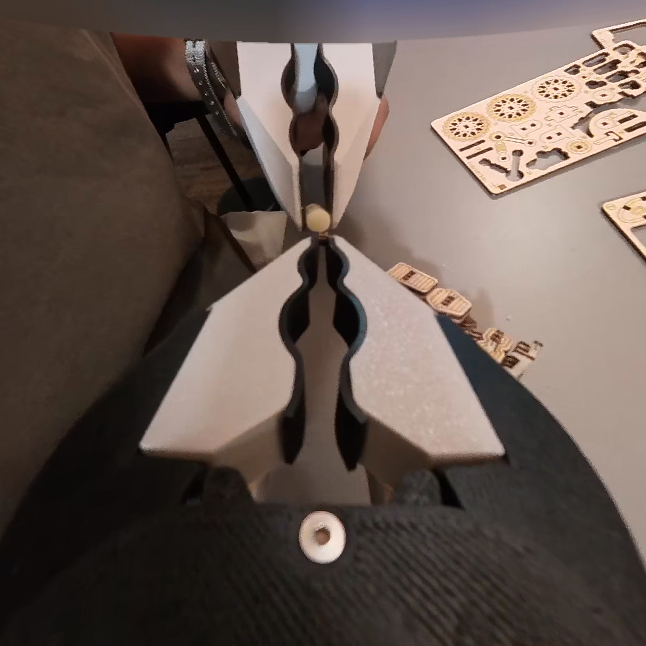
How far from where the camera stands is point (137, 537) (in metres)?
0.054

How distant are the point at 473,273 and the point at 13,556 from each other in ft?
0.713

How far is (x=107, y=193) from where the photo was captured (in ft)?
0.607

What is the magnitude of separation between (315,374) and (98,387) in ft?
0.338

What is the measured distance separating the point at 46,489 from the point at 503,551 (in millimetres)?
66

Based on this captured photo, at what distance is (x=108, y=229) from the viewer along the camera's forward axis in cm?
18.2

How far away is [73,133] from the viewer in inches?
6.93

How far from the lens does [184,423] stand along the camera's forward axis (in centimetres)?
7.1

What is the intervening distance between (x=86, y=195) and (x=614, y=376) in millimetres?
263

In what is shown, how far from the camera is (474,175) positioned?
249 mm

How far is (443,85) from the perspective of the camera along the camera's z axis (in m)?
0.301

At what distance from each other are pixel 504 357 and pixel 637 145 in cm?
18.9

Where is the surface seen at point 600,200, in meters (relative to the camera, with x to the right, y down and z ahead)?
(0.168, -0.076, 0.221)

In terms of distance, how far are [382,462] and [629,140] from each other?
285 mm

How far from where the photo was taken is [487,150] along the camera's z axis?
0.255 meters

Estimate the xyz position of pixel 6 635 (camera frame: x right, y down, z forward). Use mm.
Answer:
(-36, 35, 49)

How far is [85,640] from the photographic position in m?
0.047

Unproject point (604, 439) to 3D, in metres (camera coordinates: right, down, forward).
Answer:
(0.122, 0.048, 0.173)
